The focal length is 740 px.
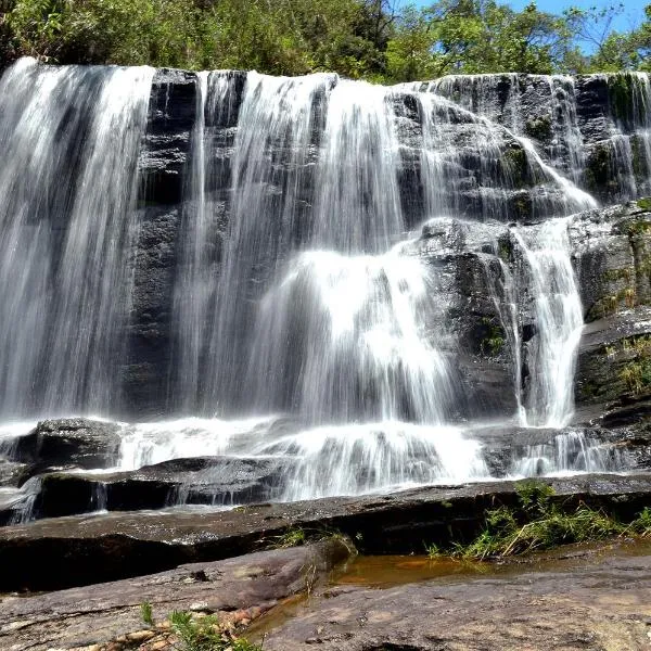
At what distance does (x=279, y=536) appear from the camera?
568 centimetres

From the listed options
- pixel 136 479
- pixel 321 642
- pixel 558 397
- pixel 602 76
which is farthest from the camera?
pixel 602 76

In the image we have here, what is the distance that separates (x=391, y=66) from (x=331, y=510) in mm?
17990

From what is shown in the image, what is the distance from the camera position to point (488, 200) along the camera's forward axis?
45.4 ft

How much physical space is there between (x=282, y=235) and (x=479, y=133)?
4462 mm

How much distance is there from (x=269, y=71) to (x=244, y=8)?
9.37ft

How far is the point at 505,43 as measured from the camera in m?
21.9

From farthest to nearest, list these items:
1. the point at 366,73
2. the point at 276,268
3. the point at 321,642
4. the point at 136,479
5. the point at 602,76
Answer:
the point at 366,73, the point at 602,76, the point at 276,268, the point at 136,479, the point at 321,642

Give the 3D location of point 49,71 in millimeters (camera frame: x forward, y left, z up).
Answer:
(14625, 5465, 5035)

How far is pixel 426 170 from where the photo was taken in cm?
1401

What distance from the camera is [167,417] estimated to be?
1179 centimetres

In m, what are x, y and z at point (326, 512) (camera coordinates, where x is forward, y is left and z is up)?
(5.93, 0.00, -1.50)

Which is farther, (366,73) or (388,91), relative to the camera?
(366,73)

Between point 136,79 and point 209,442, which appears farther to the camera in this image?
point 136,79

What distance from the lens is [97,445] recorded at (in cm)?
941

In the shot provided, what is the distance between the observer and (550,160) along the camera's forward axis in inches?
588

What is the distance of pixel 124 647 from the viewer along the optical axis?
349 centimetres

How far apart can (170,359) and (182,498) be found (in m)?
4.92

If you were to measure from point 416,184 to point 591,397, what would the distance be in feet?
20.0

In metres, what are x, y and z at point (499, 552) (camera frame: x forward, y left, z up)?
(5.35, -1.26, -1.65)

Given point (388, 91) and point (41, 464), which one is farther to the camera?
point (388, 91)

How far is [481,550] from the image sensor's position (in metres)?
5.37

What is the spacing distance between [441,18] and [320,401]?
2152 cm
